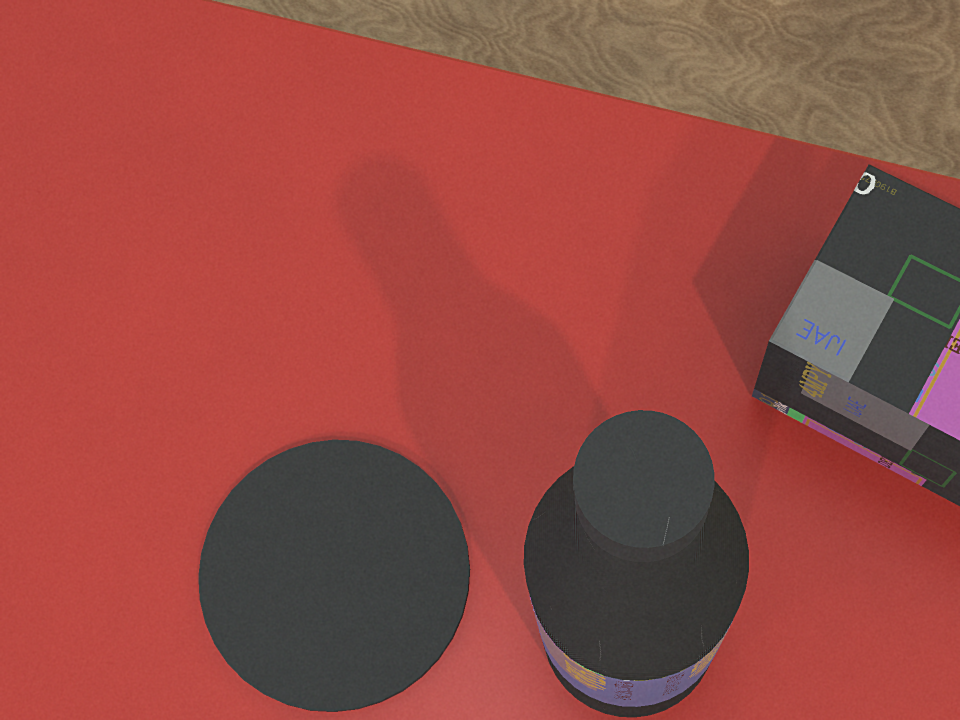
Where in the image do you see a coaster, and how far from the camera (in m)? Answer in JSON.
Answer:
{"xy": [334, 575], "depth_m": 0.577}

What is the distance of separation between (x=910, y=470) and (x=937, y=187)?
4.45 inches

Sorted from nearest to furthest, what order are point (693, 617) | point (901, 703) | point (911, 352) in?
point (693, 617)
point (911, 352)
point (901, 703)

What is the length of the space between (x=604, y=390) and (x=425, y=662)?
0.117 metres

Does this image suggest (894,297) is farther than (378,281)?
No

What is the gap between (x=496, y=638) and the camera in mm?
570

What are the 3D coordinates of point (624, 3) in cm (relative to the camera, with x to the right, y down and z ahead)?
(10.2, -25.3, 115.9)

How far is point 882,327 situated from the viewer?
52.3cm

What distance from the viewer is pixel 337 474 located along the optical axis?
0.587 meters

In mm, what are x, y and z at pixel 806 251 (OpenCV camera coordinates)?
(121, -40, 604)

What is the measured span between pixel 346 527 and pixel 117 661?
9.3cm

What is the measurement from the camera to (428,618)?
0.570 metres

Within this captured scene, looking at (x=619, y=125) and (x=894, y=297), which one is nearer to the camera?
(x=894, y=297)

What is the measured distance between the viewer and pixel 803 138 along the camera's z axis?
4.180 ft

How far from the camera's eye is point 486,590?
575 millimetres

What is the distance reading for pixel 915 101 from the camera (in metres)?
1.168

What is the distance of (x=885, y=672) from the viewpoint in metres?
0.557

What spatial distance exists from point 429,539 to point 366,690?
5.7 cm
